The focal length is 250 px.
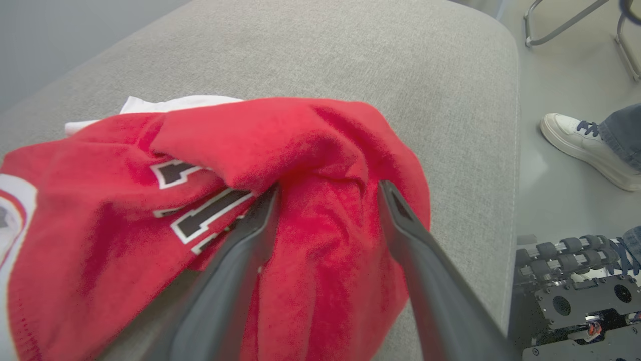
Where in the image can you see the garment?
(300, 136)

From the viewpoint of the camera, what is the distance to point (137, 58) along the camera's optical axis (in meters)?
0.265

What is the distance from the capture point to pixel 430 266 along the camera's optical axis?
2.70 inches

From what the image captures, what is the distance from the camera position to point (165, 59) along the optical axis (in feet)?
0.853

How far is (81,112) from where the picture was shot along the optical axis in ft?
0.694

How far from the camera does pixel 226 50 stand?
9.82 inches

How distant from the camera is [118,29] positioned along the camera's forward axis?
17.51 inches

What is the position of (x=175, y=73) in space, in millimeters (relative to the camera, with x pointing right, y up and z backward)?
(-149, 102, -247)

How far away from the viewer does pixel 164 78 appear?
0.795 ft

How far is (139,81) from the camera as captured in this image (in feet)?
0.795
